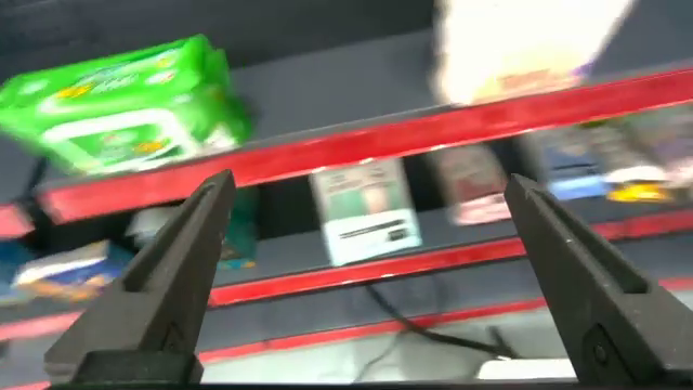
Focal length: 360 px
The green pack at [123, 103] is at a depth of 31.6 centimetres.
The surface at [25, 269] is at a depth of 67.5 centimetres.
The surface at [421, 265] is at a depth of 73.2 centimetres.
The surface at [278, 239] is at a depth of 82.3 centimetres.
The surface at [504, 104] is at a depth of 37.0 centimetres.
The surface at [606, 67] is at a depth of 36.3 centimetres.
